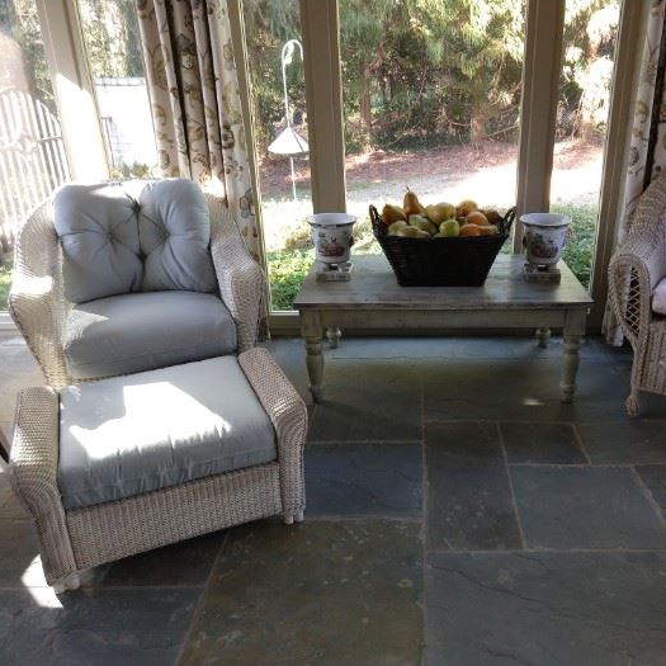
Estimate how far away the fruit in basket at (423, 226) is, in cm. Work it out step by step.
Opposite edges: (409, 215), (436, 232)
Actual span ≈ 12.1 cm
Span in pixels = √((436 - 409)² + (232 - 215)²) = 32 px
Focal length ≈ 620 px
Distance from the camera = focal length × actual span / span in pixels = 620 × 12.1 / 32 = 234.4 cm
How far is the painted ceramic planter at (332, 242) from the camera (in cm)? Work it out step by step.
Opposite edges: (332, 212), (332, 265)
Actual span ≈ 20.8 cm
Span in pixels = 265 - 212 = 53 px
Distance from the camera = focal length × actual span / span in pixels = 620 × 20.8 / 53 = 243.3 cm
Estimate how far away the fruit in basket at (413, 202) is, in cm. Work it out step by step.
Opposite edges: (409, 189), (409, 215)
Actual span ≈ 10.3 cm
Span in pixels = 215 - 189 = 26 px
Distance from the camera = focal length × actual span / span in pixels = 620 × 10.3 / 26 = 245.6 cm
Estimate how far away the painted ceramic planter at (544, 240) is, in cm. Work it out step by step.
Opposite edges: (545, 212), (545, 268)
Actual span ≈ 22.0 cm
Span in pixels = 268 - 212 = 56 px
Distance from the camera = focal length × actual span / span in pixels = 620 × 22.0 / 56 = 243.6 cm
